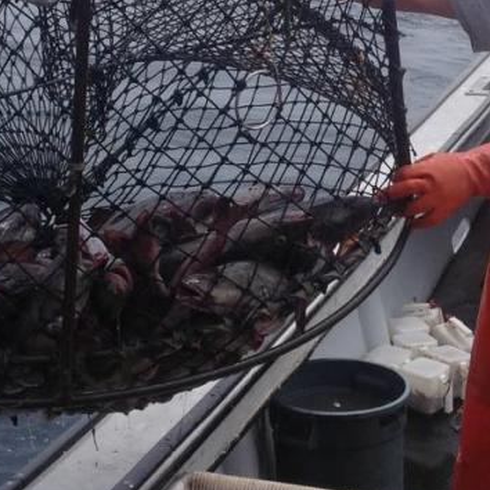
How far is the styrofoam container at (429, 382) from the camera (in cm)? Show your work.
Endpoints: (426, 357), (426, 414)
True span ≈ 23.2 cm
Span in pixels = 414 - 357 = 57 px
Focal length ≈ 1220 px
Distance = focal length * true span / span in pixels = 1220 * 23.2 / 57 = 496.6 cm
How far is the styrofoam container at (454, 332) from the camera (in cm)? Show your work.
Endpoints: (433, 325), (474, 339)
True span ≈ 18.7 cm
Span in pixels = sqrt((474 - 433)^2 + (339 - 325)^2) = 43 px
Distance = focal length * true span / span in pixels = 1220 * 18.7 / 43 = 530.6 cm
